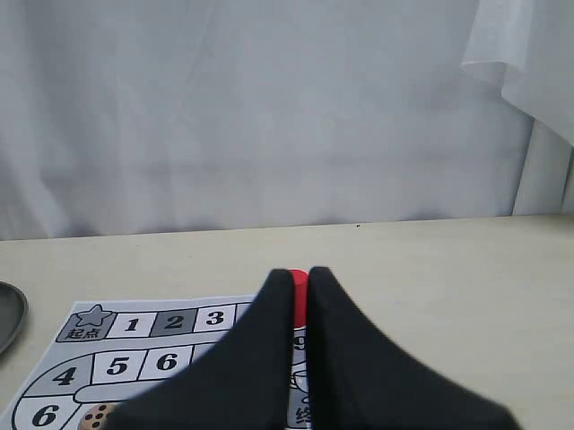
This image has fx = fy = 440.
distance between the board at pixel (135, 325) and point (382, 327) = 10.8 inches.
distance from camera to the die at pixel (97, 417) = 15.1 inches.
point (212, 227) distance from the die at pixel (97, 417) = 15.1 inches.
